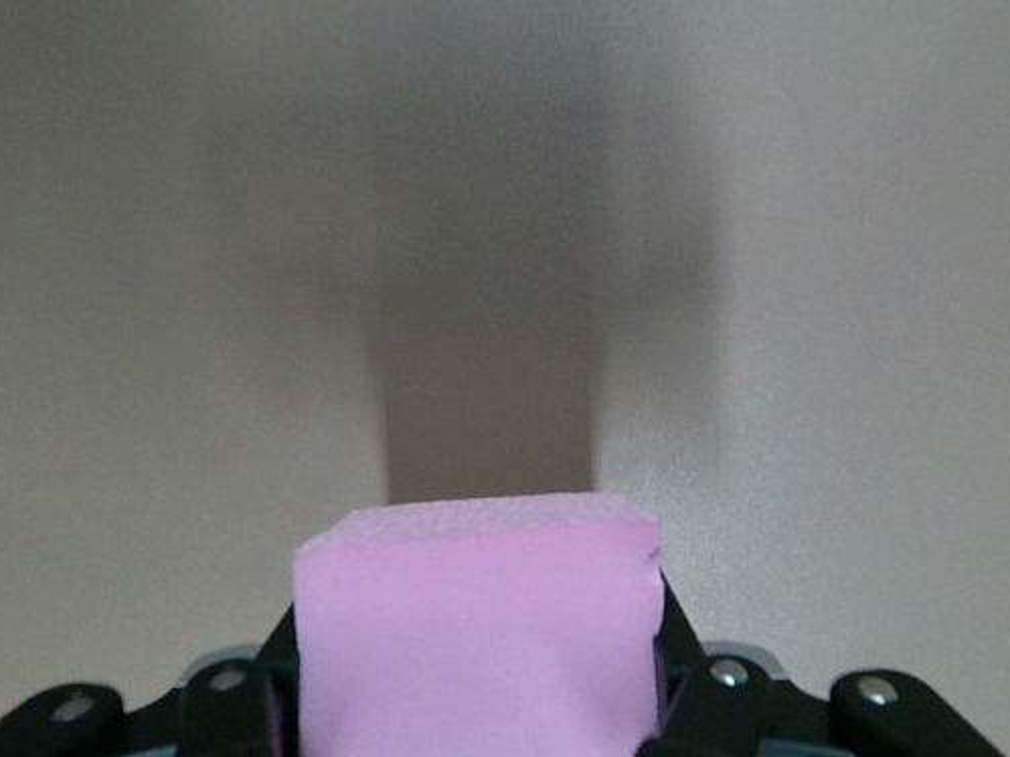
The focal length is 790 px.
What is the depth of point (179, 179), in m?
0.23
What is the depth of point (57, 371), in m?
0.23
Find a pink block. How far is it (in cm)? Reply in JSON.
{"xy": [478, 632], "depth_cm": 11.9}
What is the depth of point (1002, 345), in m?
0.22
